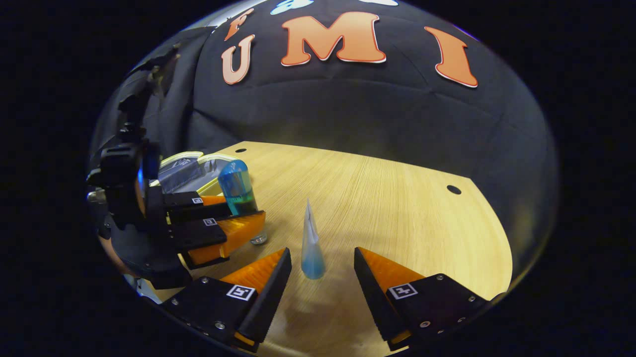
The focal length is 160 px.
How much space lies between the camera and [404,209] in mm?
315

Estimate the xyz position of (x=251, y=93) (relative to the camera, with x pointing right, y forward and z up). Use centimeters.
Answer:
(-30.7, 55.4, 45.1)

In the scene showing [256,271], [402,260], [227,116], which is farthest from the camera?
[227,116]

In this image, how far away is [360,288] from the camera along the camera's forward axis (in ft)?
0.560

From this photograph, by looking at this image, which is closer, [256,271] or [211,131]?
[256,271]

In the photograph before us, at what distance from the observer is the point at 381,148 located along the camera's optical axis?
52.7cm

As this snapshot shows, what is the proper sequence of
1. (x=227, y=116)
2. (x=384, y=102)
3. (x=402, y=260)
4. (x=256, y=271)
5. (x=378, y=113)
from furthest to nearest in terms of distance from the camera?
(x=227, y=116) → (x=378, y=113) → (x=384, y=102) → (x=402, y=260) → (x=256, y=271)

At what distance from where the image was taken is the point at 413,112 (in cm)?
38.6

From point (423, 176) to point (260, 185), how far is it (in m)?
0.499

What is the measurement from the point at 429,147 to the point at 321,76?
0.449 meters

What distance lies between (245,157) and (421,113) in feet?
2.176

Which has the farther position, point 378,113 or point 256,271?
point 378,113

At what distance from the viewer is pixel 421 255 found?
0.207 metres

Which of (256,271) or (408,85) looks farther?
(408,85)

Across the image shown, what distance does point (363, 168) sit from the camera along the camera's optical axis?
490 mm

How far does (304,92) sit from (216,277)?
0.633 m

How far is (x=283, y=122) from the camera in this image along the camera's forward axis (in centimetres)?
61.2

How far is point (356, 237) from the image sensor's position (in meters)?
0.259

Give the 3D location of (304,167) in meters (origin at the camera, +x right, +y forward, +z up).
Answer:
(-0.053, 0.500, 0.056)

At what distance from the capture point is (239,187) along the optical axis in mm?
163

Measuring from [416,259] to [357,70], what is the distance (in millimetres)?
559

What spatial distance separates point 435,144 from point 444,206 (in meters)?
0.249

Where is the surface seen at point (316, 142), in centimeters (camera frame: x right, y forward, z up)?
(-1.9, 62.5, 18.9)
